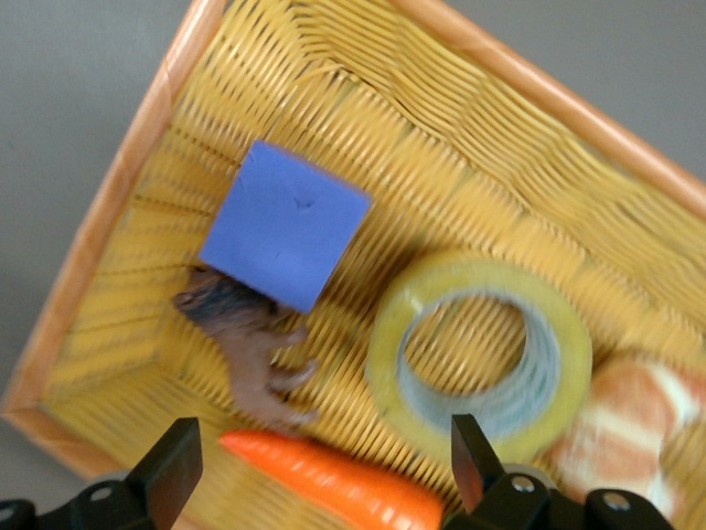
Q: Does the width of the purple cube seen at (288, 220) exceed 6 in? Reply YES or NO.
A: NO
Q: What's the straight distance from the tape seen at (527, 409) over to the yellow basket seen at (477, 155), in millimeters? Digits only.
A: 138
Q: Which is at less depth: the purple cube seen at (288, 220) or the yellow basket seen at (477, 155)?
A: purple cube
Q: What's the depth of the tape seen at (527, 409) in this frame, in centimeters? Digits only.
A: 22.6
